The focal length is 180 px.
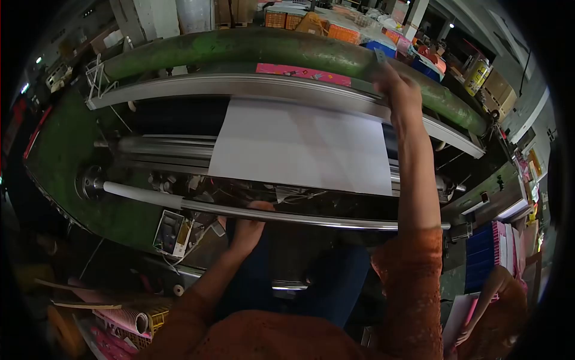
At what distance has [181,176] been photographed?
1.03 m

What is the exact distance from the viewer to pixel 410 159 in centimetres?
21.8

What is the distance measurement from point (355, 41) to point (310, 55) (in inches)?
141.20

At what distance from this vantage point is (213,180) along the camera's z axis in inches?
41.26

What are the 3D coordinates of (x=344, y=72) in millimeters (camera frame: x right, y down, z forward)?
(119, -209, 286)

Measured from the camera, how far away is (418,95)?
7.64 inches

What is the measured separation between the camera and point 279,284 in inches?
35.93

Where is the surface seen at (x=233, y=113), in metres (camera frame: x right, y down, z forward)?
(-0.135, -0.194, 0.471)

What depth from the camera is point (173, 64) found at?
0.28 metres

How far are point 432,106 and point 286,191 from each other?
0.87 metres

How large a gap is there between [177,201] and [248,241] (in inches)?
6.84

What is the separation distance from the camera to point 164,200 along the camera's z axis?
1.137ft

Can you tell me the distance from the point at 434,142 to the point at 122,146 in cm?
109.3

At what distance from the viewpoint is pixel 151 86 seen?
28.7 cm

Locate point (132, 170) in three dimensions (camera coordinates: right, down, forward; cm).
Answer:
(-56.9, -4.8, 52.5)

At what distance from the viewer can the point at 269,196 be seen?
1034 millimetres

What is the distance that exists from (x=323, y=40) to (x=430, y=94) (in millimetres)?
268
